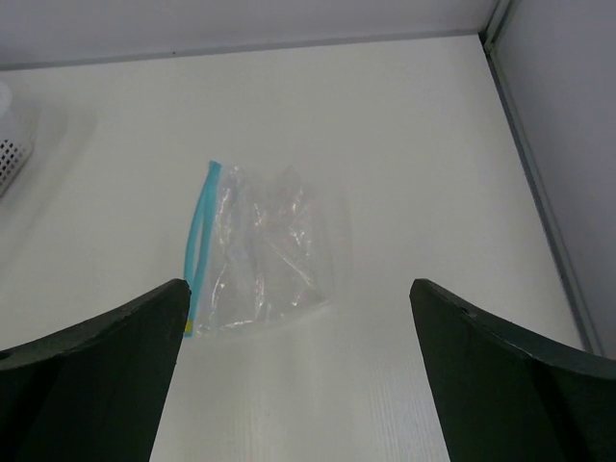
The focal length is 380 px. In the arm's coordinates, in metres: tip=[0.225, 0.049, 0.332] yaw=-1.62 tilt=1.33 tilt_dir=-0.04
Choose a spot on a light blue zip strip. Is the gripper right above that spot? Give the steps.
Light blue zip strip: at (204, 216)
Where the gripper would land: (317, 372)
Error right in the picture ≈ -0.151 m
Error up in the picture ≈ 0.201 m
Picture right, in the arm's axes = (cos(yaw), sin(yaw)) = (cos(-1.62), sin(-1.62)) = (-0.049, -0.999)
Picture up, in the arm's axes = (-sin(yaw), cos(yaw)) = (0.999, -0.049)
Move = error right × picture right + error up × picture up = -0.151 × (-0.049, -0.999) + 0.201 × (0.999, -0.049) = (0.208, 0.141) m
New position = tip + move = (0.225, 0.049) + (0.208, 0.141) = (0.433, 0.190) m
Length of the move = √(0.208² + 0.141²) = 0.251 m
Lined up (within 0.02 m)? 0.251 ≥ 0.02, so no
